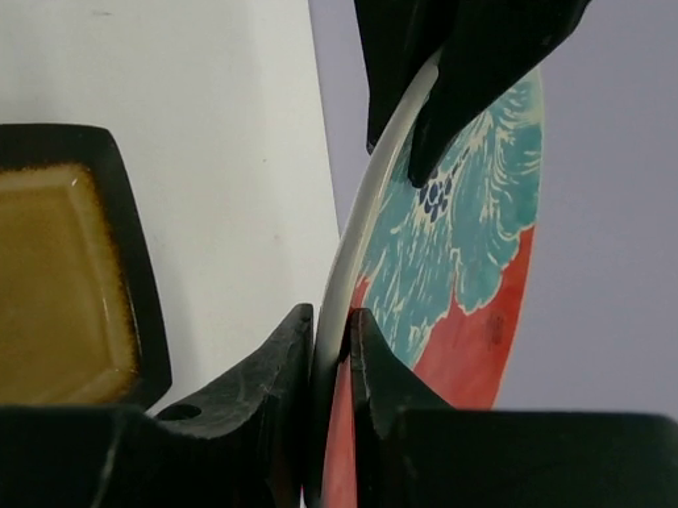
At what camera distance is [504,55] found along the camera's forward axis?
4.51 inches

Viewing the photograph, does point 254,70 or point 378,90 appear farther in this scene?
point 254,70

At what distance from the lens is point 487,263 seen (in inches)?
10.10

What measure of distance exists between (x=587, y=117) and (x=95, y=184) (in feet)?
1.536

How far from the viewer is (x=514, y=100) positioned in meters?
0.221

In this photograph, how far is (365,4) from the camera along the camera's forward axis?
0.123 metres

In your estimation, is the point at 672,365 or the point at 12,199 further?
the point at 672,365

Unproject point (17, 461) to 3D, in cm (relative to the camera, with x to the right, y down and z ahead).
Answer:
(-2.0, 1.3, 3.2)

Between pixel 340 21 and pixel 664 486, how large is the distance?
64.8 cm

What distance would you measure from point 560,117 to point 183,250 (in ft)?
1.325

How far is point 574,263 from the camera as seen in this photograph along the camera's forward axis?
0.571m

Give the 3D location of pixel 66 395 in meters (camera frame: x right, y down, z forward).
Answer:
(-0.169, 0.088, 0.322)

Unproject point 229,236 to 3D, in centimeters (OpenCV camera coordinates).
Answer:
(-10.1, -1.7, 48.0)

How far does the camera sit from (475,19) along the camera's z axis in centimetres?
11.2

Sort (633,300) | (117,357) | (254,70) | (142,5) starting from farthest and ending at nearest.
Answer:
1. (633,300)
2. (254,70)
3. (142,5)
4. (117,357)

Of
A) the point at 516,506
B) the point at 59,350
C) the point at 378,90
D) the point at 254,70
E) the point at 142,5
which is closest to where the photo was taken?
the point at 516,506

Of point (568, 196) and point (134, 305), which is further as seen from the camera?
point (568, 196)

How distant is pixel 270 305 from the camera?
1.766 feet

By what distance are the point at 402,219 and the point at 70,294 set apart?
0.812 feet

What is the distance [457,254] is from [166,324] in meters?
0.266

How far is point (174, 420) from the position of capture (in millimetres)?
69

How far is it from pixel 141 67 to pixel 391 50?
317mm

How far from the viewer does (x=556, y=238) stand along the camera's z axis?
573 mm
